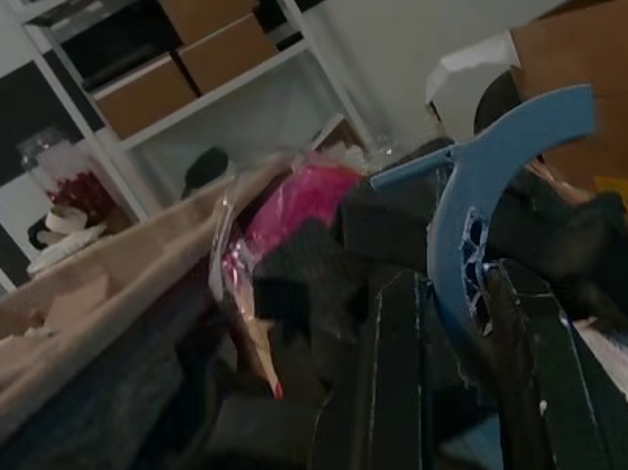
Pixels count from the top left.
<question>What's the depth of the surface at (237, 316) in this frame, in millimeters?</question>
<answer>246</answer>
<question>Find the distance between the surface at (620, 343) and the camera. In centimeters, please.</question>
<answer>17.9</answer>
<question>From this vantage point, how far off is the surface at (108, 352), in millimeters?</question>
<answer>219</answer>
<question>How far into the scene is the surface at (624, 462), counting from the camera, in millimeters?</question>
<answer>65</answer>
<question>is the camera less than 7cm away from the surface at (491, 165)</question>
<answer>no</answer>
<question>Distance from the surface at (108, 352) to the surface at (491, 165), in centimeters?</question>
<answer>15.2</answer>
